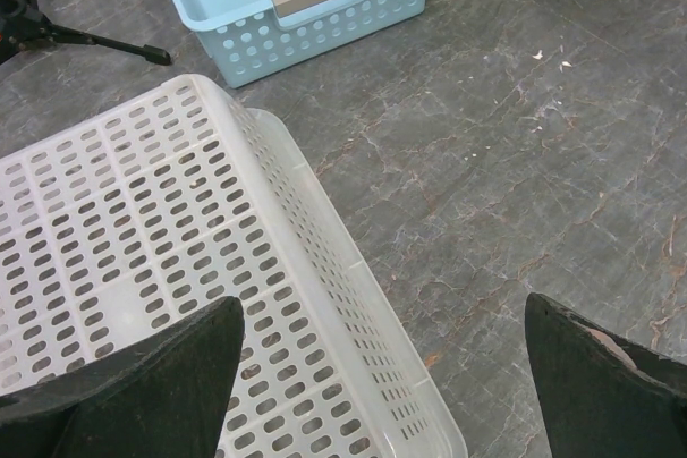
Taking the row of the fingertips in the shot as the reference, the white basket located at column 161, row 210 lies above it.
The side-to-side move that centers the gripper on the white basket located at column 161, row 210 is 12.6 cm left.
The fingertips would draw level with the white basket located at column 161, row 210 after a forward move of 11.2 cm.
